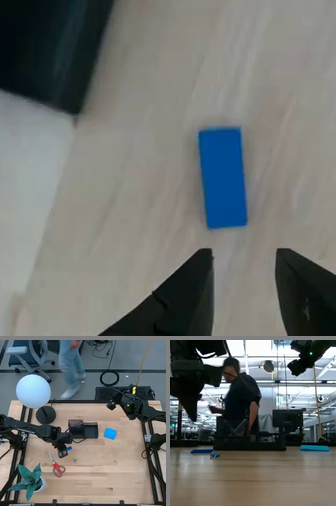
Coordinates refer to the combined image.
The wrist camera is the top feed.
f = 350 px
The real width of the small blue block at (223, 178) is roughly 21 millimeters.
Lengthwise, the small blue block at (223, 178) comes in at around 48 millimeters.
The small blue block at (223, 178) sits 169 millimeters from the camera.
